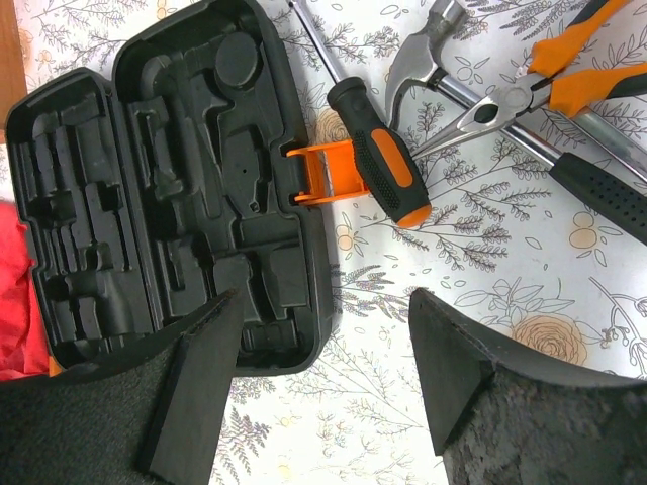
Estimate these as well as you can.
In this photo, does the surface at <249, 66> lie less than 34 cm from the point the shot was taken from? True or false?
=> True
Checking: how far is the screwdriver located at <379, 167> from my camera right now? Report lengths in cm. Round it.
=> Approximately 22 cm
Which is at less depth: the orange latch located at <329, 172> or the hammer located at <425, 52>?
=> The hammer
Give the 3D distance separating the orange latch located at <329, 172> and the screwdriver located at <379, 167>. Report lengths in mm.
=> Approximately 54 mm
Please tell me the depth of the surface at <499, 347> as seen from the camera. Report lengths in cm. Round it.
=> Approximately 9 cm
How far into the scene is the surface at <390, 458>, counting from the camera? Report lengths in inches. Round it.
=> Approximately 11 in
